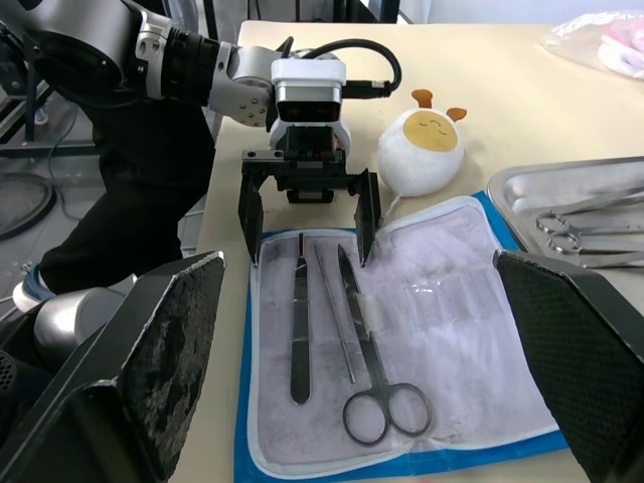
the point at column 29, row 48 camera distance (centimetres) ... 26.6
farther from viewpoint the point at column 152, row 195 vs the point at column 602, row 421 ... point at column 152, row 195
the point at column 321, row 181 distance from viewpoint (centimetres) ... 28.8
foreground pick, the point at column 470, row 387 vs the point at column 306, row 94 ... point at column 470, row 387
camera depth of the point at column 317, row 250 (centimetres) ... 28.5
